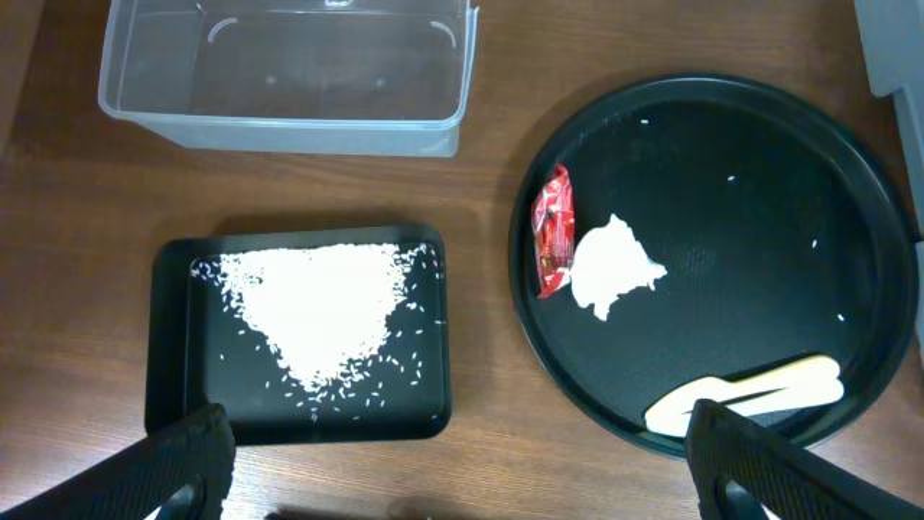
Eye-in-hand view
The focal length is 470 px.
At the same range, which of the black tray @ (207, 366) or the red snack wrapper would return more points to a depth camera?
the black tray
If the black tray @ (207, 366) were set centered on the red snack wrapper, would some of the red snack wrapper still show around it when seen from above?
no
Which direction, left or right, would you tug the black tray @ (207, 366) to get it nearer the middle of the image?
right
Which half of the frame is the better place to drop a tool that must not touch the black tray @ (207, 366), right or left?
right
